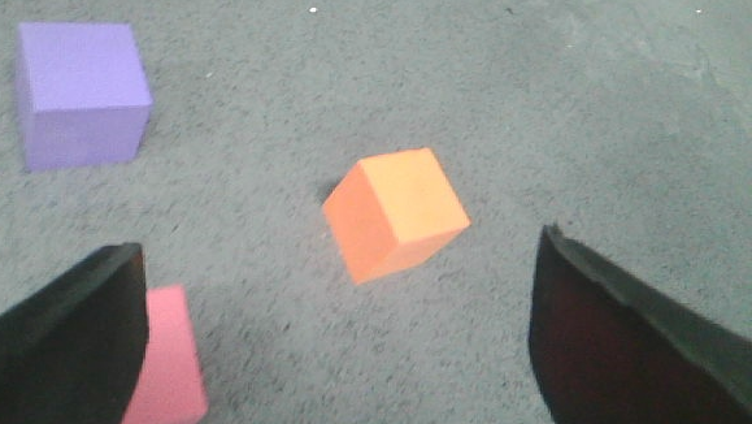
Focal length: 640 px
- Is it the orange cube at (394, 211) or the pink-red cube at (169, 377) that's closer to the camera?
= pink-red cube
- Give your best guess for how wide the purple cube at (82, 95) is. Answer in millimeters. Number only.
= 75
